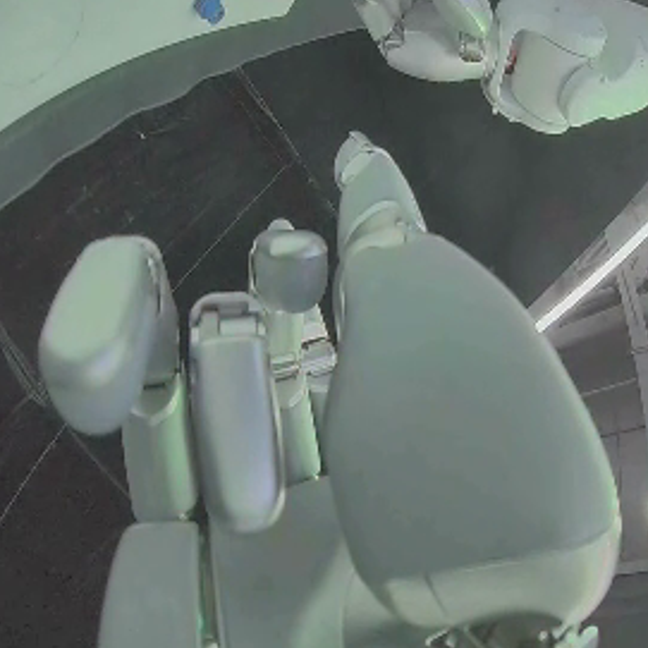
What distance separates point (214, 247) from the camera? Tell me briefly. Estimated at 30.6 in.
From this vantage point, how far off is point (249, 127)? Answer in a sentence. The depth is 29.4 in.
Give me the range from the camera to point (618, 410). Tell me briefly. Roughly 77.8 in.
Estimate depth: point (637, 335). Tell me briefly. 66.9 in, roughly.
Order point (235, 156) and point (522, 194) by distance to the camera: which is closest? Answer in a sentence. Point (235, 156) is nearer.
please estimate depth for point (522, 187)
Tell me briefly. About 39.7 in.
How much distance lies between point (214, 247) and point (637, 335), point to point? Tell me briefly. ~110.1 in
